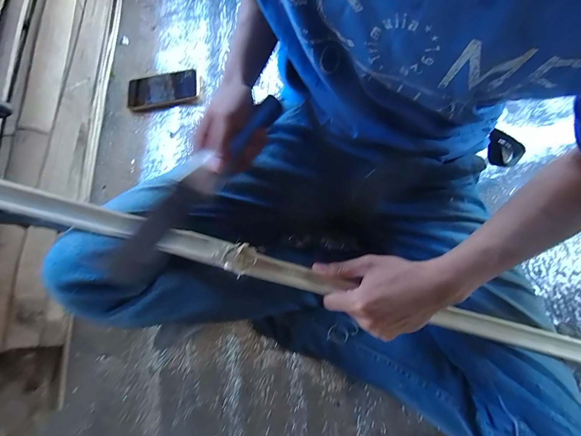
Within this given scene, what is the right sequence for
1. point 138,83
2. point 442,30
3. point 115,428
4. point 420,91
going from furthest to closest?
point 138,83
point 115,428
point 420,91
point 442,30

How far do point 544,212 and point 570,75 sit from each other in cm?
13.4

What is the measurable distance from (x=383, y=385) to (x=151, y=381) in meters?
0.333

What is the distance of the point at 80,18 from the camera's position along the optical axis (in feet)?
1.705

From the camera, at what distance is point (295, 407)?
42.0cm

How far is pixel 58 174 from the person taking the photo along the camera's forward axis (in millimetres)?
439

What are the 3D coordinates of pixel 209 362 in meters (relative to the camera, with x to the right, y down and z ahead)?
(-0.124, 0.222, 0.439)

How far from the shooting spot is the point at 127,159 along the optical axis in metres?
0.546

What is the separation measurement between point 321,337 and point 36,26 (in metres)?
0.679

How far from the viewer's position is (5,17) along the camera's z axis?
0.490 m

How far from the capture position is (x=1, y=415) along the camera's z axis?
40.3cm

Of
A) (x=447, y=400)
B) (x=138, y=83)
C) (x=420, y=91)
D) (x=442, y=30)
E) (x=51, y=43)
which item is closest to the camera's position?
(x=442, y=30)

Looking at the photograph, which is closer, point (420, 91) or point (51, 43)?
point (420, 91)

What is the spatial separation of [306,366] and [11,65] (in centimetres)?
66.9

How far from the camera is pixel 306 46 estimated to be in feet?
0.851

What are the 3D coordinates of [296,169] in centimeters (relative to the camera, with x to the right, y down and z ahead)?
(0.8, -6.5, 38.3)

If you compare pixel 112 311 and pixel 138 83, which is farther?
pixel 138 83

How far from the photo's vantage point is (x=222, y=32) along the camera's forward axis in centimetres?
63.1

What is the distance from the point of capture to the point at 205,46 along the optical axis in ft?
2.038

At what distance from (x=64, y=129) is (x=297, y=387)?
0.539 meters

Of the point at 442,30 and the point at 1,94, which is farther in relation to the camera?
the point at 1,94

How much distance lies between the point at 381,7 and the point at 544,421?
1.348 ft

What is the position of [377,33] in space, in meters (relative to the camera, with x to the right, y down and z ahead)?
(0.067, -0.140, 0.219)
